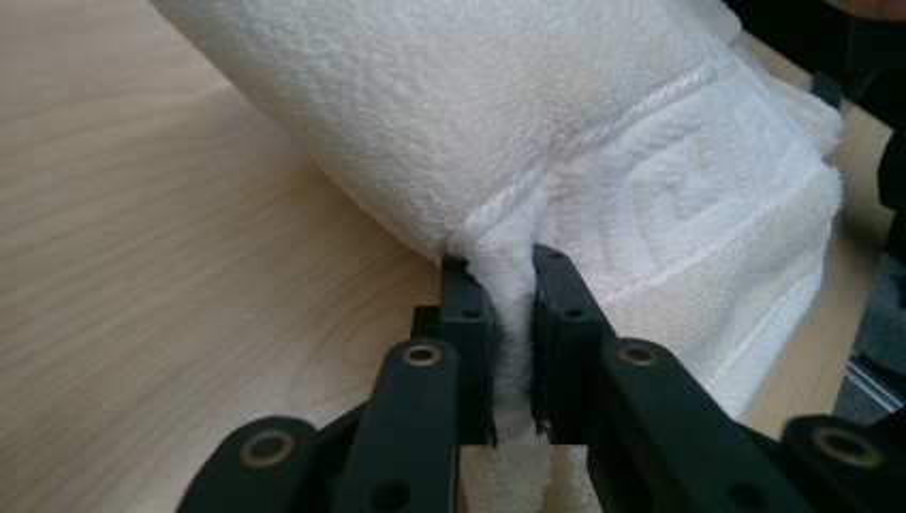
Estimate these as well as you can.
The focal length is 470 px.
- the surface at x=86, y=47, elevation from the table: 0 mm.
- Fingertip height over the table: 40 mm.
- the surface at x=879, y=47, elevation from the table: 67 mm.
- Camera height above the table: 135 mm.
